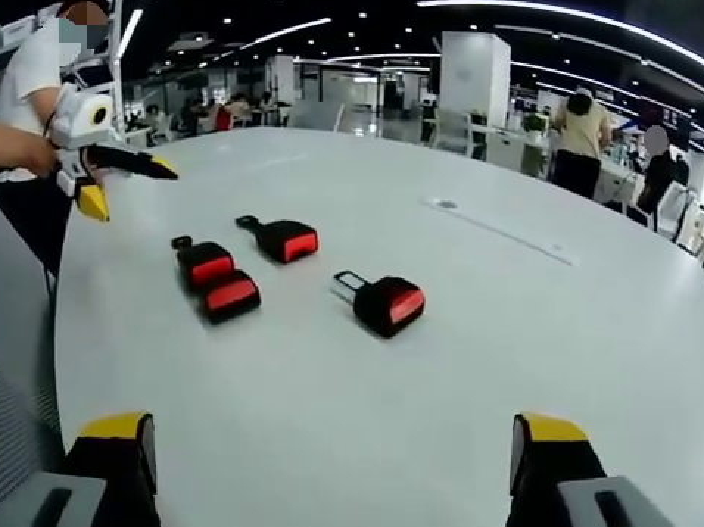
**Report the depth value at the spot at column 407, row 324. [centimeters] Digits only.**
26.6

**Camera distance of the spot at column 386, row 286? [centimeters] Digits only.**
27.1

**Compute the depth of the spot at column 270, row 483 in camera coordinates. [centimeters] Digits only.**
13.9

**Is it the spot at column 292, row 358 or the spot at column 354, row 448 that's closer to the camera?**
spot at column 354, row 448

**i need the depth for the spot at column 90, row 390
[centimeters] Digits only.**
16.6

**The spot at column 386, row 286 is how far from the spot at column 292, row 358? [centimeters] Digits only.**
10.1

**How far does the camera sit from the spot at column 427, row 340? [centimeters] Digits only.**
25.5

